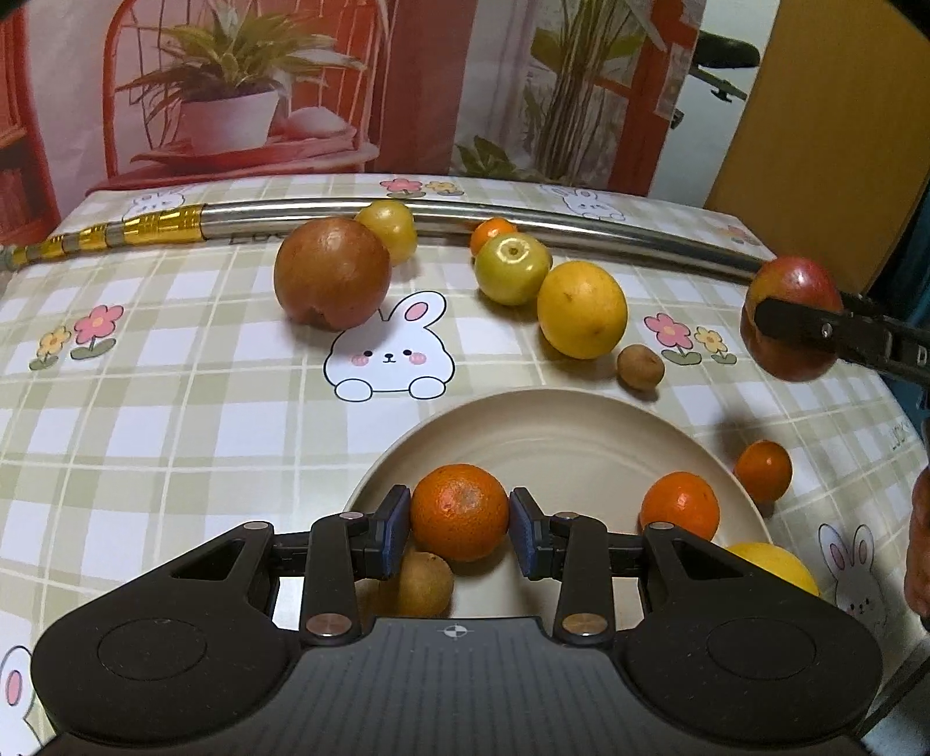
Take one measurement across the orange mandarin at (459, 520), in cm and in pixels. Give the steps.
True size ≈ 3.5 cm
Endpoints: (459, 464), (459, 562)
Size in pixels = 562 - 464 = 98 px
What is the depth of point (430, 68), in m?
0.48
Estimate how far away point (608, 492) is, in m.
0.19
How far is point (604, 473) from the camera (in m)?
0.20
